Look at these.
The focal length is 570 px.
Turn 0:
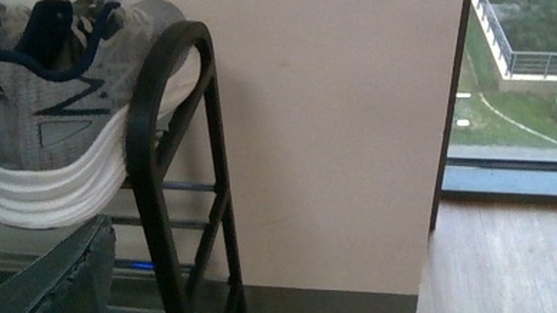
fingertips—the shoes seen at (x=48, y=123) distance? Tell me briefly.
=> About 11.7 inches from the shoes seen at (x=48, y=123).
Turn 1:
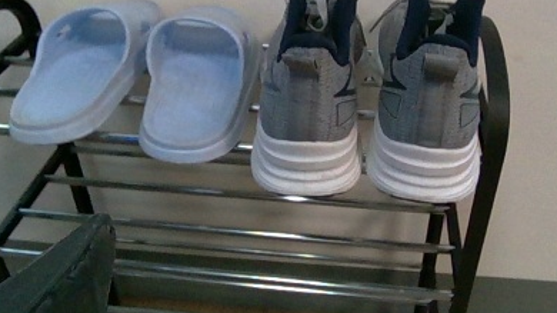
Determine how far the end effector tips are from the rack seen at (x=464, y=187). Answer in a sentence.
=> Distance is 12.4 inches.
